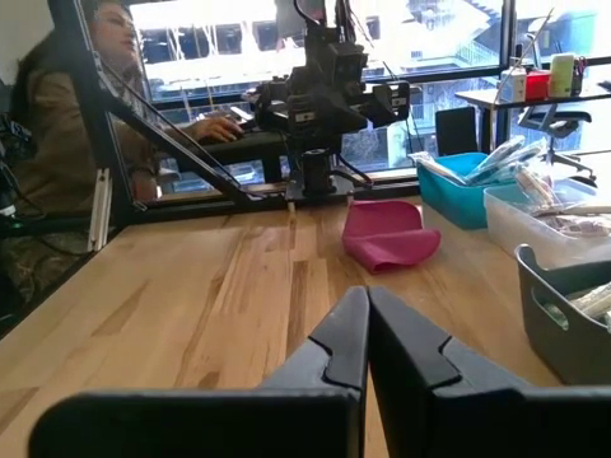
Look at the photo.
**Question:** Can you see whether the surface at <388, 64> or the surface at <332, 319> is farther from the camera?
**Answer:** The surface at <388, 64>

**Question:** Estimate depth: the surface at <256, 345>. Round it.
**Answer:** 16in

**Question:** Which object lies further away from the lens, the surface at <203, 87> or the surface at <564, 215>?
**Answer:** The surface at <203, 87>

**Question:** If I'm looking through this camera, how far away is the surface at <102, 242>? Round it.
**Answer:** 27in

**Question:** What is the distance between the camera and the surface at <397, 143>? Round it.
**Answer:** 141in

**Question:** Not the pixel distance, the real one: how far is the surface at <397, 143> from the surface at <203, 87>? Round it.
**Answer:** 67in

